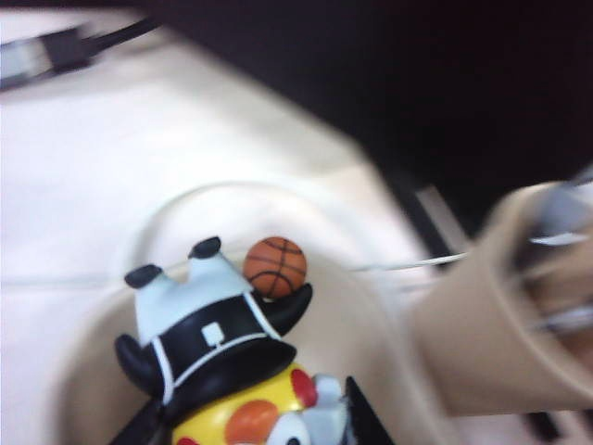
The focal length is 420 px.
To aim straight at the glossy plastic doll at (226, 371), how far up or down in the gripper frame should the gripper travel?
up 15 mm
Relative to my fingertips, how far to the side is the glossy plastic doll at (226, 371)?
left 5 mm
